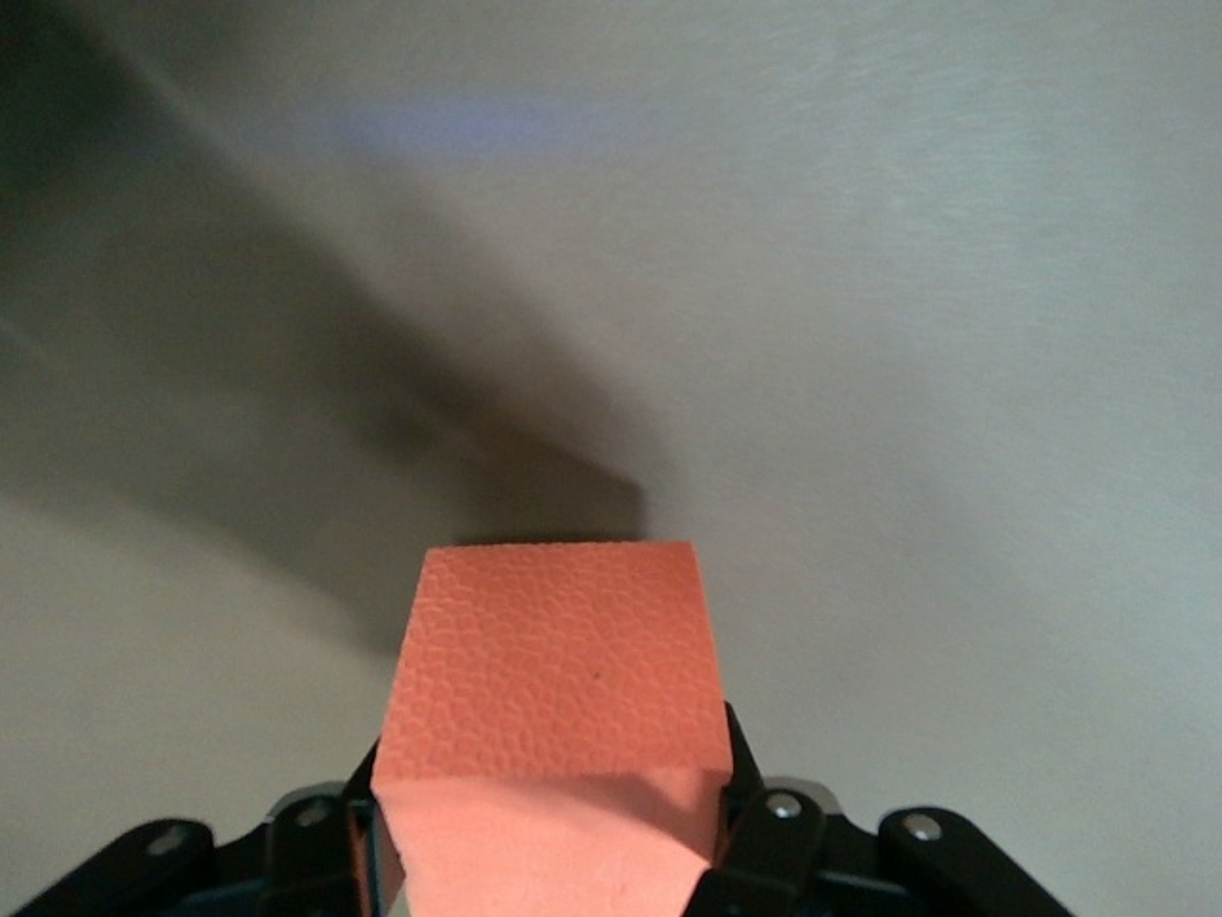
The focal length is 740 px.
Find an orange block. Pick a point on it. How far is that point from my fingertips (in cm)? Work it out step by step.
Where the fingertips would meet: at (566, 730), depth: about 16.4 cm
Orange block: at (554, 765), depth: about 11.6 cm
Ahead = object depth - fingertip depth = 11.6 - 16.4 = -4.8 cm
Right of the fingertips: about 0.1 cm
Down from the fingertips: about -1.2 cm
Straight-line distance = sqrt(ahead^2 + right^2 + down^2) = sqrt((-4.8)^2 + 0.1^2 + (-1.2)^2) = 4.9 cm
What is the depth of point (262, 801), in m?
0.235
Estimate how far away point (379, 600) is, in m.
0.189
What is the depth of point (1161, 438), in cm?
17.4
